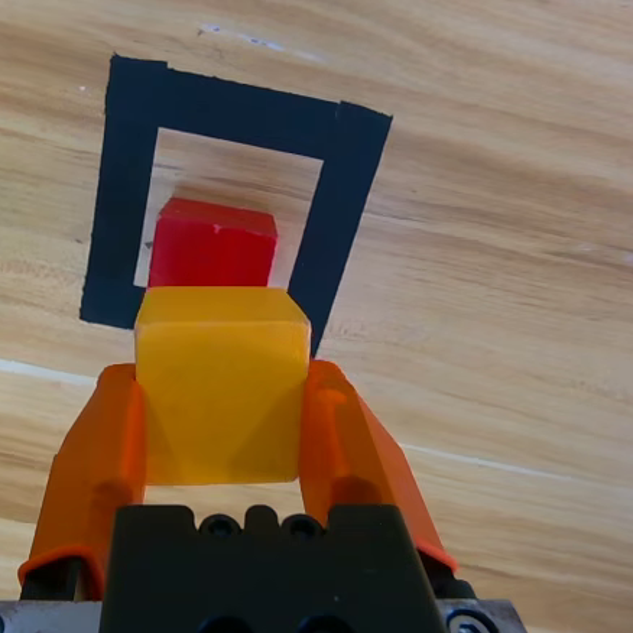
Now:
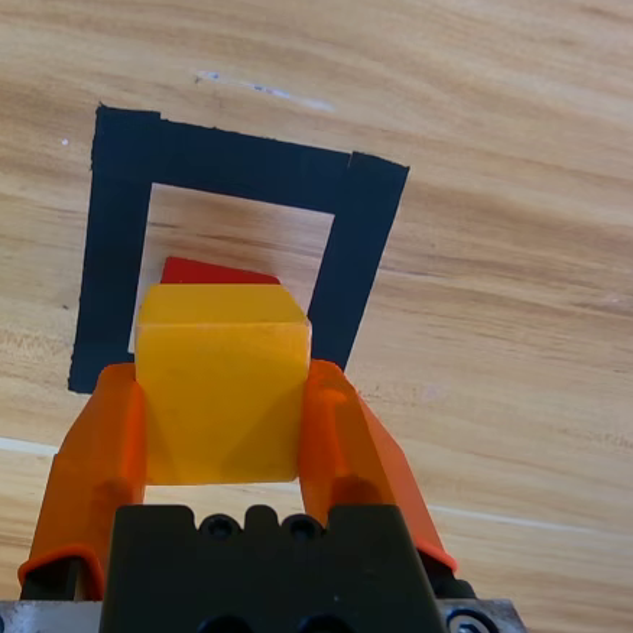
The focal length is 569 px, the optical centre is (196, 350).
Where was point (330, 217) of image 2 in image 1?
[319, 163]
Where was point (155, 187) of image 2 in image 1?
[161, 131]
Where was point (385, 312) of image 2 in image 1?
[369, 254]
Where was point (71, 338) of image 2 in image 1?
[83, 271]
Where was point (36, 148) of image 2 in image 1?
[57, 93]
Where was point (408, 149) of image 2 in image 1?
[391, 99]
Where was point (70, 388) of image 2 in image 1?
[81, 317]
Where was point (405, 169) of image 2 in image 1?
[388, 119]
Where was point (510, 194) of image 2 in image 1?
[488, 144]
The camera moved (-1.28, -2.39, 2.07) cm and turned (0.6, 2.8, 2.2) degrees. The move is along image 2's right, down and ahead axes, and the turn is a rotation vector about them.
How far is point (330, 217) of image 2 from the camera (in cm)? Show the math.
In image 1: (319, 163)
Lens distortion: small
Without the rotation = (319, 163) rotated by (-0.6, -2.8, -2.2) degrees = (283, 167)
Disparity in y = 167 − 217 = -50 px
Pixels from centre = 167 − 350 = -183 px
Depth = (focal length × move down − pixels from centre × move ahead) ÷ disparity = (569 × (-2.39) − (-183) × 2.07) ÷ (-50) = (-1359.91 − (-378.81)) ÷ (-50) = -981.1 ÷ (-50) = 19.6 cm
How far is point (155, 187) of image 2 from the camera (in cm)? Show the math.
In image 1: (161, 131)
Lens distortion: small
Without the rotation = (161, 131) rotated by (-0.6, -2.8, -2.2) degrees = (125, 139)
Disparity in y = 139 − 187 = -48 px
Pixels from centre = 139 − 350 = -211 px
Depth = (focal length × move down − pixels from centre × move ahead) ÷ disparity = (569 × (-2.39) − (-211) × 2.07) ÷ (-48) = (-1359.91 − (-436.77)) ÷ (-48) = -923.14 ÷ (-48) = 19.2 cm
